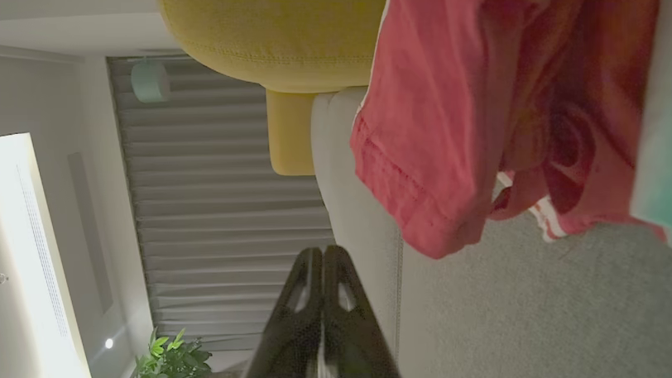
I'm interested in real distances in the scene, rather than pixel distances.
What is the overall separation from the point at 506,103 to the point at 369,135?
0.088 metres

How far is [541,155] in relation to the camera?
0.137m

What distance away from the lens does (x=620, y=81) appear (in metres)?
0.118

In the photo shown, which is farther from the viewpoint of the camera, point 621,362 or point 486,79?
point 621,362

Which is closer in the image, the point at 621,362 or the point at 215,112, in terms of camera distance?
the point at 621,362

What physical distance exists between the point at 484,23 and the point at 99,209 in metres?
4.395

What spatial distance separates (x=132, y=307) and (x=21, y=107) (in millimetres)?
2219

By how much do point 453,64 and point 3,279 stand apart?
129.68 inches

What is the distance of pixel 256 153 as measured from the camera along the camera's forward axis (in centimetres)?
391.6

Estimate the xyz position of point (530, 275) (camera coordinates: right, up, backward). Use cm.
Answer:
(9.3, -4.2, -19.5)

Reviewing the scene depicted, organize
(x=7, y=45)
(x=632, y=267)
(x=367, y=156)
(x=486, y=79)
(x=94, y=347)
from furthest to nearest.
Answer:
1. (x=94, y=347)
2. (x=7, y=45)
3. (x=367, y=156)
4. (x=632, y=267)
5. (x=486, y=79)

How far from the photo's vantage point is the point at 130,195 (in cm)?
385.4

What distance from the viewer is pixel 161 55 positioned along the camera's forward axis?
3.646m

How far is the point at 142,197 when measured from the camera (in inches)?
153.69

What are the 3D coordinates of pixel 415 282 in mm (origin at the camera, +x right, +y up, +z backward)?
(74, -88, -378)

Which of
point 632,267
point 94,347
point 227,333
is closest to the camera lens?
point 632,267

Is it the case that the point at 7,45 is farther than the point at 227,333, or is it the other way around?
the point at 227,333

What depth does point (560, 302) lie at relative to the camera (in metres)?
0.175

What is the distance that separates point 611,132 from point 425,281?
0.238m

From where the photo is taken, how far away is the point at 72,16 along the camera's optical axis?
67.98 inches

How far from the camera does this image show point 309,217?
4.092 meters

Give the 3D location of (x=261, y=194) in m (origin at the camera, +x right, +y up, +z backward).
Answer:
(-0.739, -0.059, -4.002)

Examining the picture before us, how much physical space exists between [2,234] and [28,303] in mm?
539
